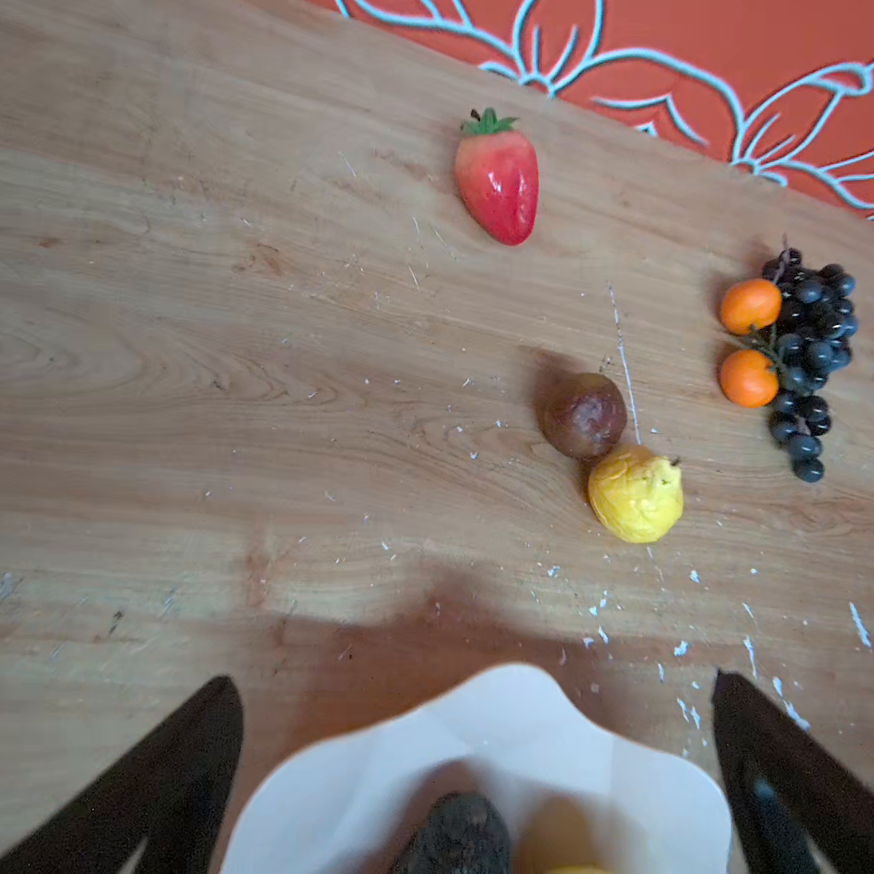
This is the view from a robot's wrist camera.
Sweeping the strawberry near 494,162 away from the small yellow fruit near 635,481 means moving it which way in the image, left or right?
left
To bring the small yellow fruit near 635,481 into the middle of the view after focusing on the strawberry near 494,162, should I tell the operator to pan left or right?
right
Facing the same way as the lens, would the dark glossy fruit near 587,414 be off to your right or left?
right
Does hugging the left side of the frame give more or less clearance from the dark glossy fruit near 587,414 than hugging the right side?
more
